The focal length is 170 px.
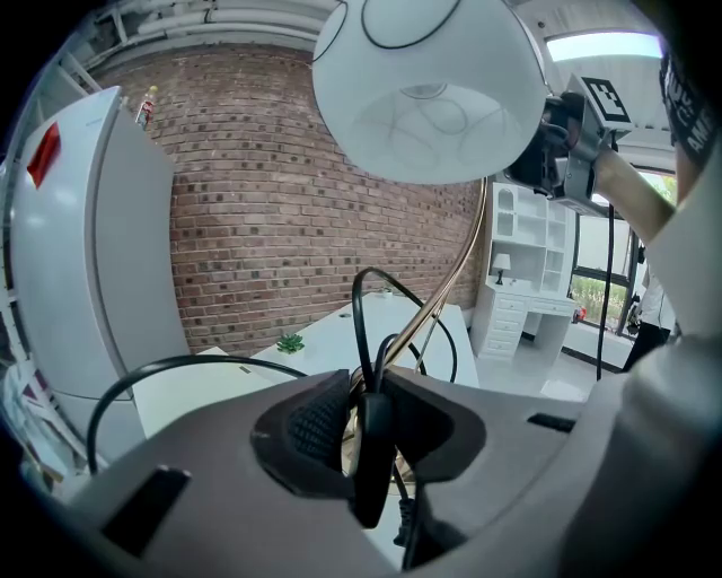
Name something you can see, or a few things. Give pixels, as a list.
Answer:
- shade [430, 89]

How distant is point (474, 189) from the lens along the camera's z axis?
1.709 meters

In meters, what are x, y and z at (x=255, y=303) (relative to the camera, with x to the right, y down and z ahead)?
(-0.614, 0.086, 0.877)

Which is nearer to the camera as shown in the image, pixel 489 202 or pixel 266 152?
pixel 266 152

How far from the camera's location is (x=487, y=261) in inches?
67.35

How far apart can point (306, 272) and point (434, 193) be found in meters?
1.321

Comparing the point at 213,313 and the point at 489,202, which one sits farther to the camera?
the point at 489,202

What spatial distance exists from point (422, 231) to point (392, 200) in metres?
0.408

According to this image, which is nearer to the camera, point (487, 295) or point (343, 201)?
point (343, 201)

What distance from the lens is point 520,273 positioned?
169.4 cm

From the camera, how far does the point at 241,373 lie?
302mm

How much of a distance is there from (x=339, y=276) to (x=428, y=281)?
2.969 ft

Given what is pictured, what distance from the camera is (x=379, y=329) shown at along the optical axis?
0.675m

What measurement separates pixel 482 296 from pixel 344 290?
1682mm

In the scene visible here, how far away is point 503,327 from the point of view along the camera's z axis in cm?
141.7

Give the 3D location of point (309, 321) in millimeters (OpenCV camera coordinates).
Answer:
(-349, 216, 1072)

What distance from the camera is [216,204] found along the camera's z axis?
65.6cm

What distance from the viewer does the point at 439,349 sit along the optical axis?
0.532 metres
